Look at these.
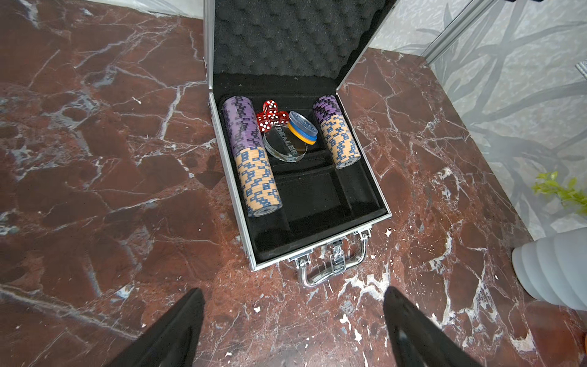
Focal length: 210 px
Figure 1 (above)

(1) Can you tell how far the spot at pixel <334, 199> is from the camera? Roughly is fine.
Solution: 30 cm.
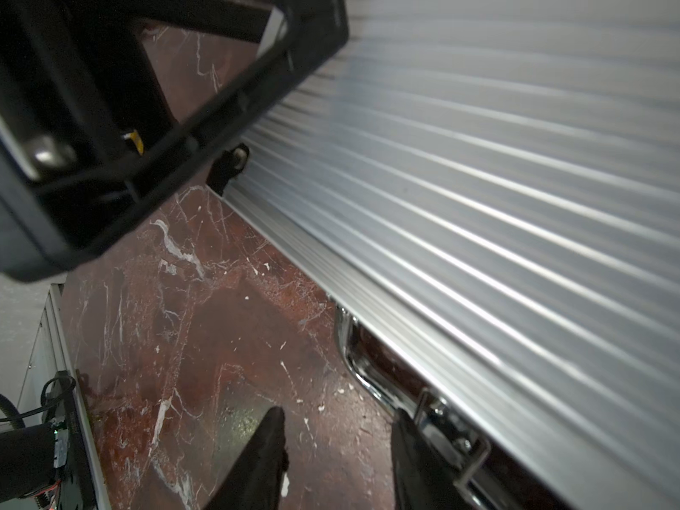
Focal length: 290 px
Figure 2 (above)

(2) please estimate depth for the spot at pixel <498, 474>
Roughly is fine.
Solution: 10 cm.
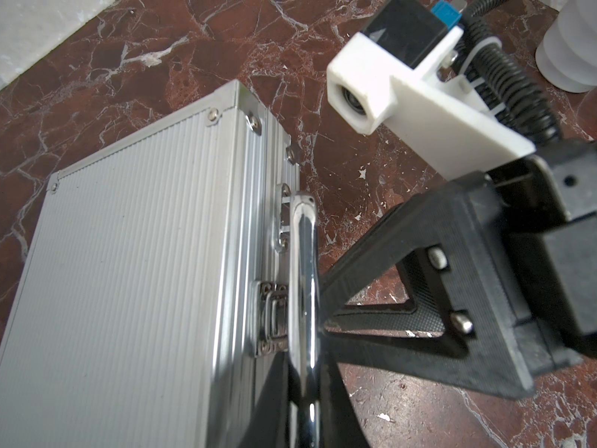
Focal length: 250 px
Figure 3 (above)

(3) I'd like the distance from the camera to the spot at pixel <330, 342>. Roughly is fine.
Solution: 10 cm.
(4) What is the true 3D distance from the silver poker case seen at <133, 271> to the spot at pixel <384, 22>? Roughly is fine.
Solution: 15 cm.
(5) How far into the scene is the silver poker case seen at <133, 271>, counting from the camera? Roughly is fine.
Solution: 12 cm.
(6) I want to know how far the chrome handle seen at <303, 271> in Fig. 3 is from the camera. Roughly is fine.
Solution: 9 cm.
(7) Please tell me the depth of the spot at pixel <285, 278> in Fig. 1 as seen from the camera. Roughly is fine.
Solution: 24 cm.
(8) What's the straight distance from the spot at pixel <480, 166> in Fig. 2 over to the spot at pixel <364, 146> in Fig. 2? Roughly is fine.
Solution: 3 cm.
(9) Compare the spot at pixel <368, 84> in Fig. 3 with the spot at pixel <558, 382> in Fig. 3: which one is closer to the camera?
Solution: The spot at pixel <368, 84> in Fig. 3.
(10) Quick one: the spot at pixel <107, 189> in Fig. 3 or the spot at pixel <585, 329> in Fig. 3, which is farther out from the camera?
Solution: The spot at pixel <107, 189> in Fig. 3.
